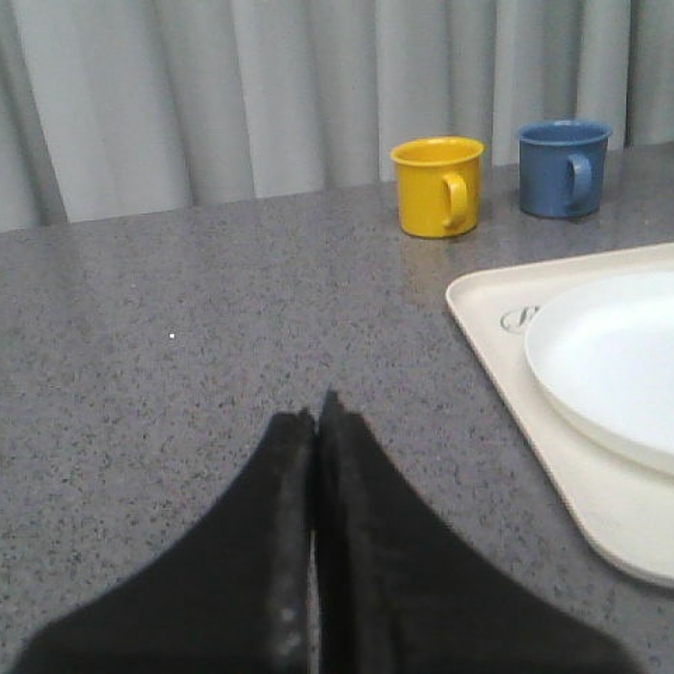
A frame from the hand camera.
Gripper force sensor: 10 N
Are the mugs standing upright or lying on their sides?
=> Both mugs are standing upright.
What does the blue mug at (565, 169) measure across, in mm?
=> 65 mm
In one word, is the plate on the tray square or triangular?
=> Round
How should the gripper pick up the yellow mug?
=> Grip it gently by its handle or around its sides, and keep it level while lifting.
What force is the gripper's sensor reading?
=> The gripper's force sensor reads 10 N.
Planning a pinch grasp: is the yellow mug at (438, 187) narrower than the 100 mm finger gap? (yes/no)
=> Yes
